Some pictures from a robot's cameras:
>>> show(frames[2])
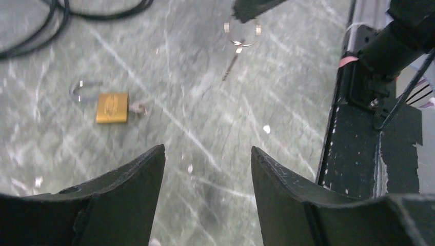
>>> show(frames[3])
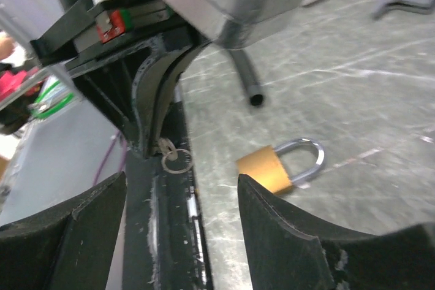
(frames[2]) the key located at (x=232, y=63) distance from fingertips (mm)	196
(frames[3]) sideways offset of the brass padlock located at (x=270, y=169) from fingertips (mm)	right by 99
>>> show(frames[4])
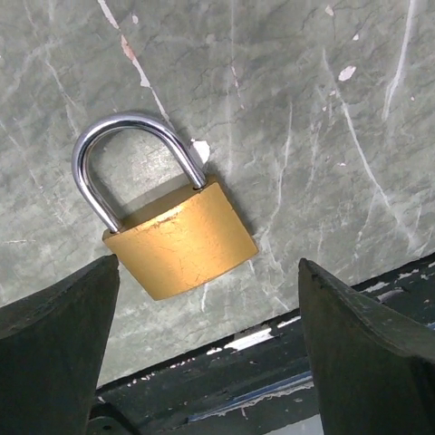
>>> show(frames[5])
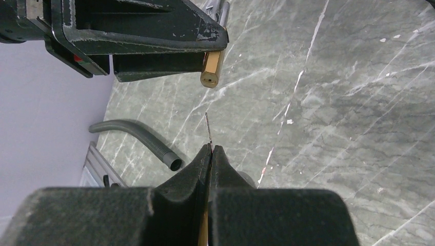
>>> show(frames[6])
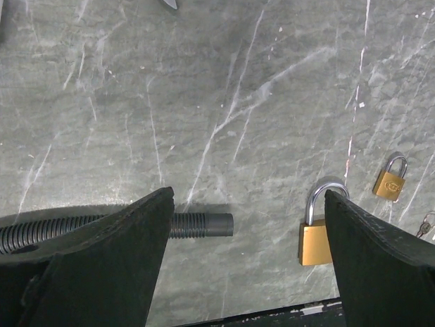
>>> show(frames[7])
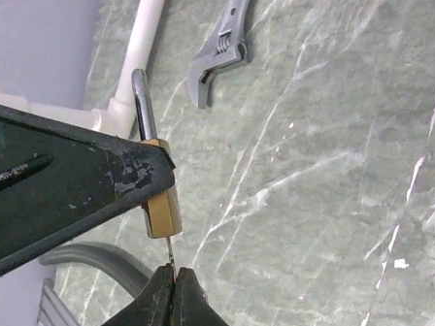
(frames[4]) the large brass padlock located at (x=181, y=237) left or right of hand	left
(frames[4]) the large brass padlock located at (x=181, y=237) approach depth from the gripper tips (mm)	37
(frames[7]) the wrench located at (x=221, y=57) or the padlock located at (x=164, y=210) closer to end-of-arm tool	padlock
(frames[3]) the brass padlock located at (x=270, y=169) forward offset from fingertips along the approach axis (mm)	100
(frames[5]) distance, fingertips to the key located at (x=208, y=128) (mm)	197
